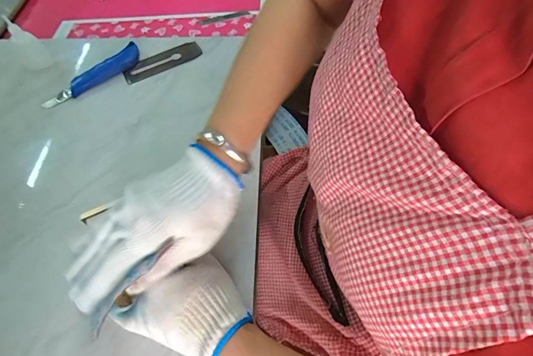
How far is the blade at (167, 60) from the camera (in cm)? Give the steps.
Endpoints: (124, 77), (199, 46)
Physical size ≈ 13.7 cm
Apparent size = sqrt((199 - 124)^2 + (77 - 46)^2) = 81 px
Focal length ≈ 340 px
Distance from the camera = focal length * physical size / apparent size = 340 * 13.7 / 81 = 57.5 cm
